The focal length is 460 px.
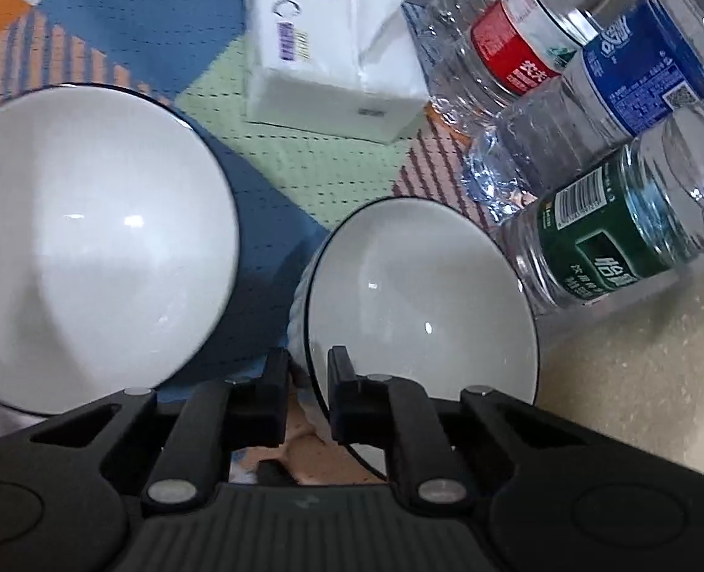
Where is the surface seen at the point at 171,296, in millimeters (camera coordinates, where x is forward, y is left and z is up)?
(167, 69, -5)

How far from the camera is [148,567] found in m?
0.045

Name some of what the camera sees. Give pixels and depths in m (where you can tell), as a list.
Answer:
- green-labelled water bottle (608, 234)
- larger white bowl (77, 246): 0.171 m
- smaller white bowl (422, 302): 0.194 m

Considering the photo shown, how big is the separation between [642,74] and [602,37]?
0.104 ft

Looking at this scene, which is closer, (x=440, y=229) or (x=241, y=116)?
(x=440, y=229)

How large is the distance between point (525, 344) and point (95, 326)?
180 millimetres

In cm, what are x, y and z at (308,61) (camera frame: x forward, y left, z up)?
(20.2, 1.9, 10.7)

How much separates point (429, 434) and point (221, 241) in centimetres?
10.5

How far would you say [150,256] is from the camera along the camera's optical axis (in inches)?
6.91

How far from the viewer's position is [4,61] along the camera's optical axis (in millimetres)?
176

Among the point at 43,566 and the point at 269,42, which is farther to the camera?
the point at 269,42

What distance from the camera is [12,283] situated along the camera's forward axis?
0.501 feet

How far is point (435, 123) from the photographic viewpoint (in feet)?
0.988

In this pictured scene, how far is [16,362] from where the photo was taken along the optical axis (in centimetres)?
13.1

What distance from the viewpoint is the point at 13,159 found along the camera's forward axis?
13.6 centimetres

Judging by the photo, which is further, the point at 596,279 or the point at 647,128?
the point at 596,279

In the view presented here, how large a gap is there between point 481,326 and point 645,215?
88 millimetres

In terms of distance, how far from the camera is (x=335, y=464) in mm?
207
